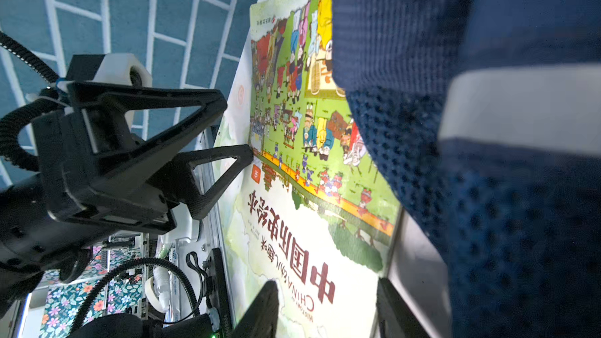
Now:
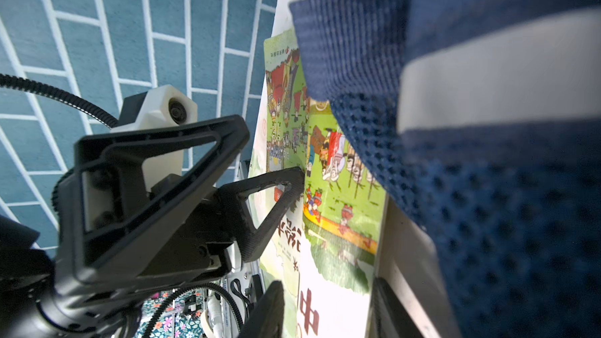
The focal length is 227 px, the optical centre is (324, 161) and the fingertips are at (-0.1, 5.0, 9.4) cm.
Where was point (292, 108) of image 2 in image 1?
[275, 83]
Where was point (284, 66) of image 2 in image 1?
[269, 37]
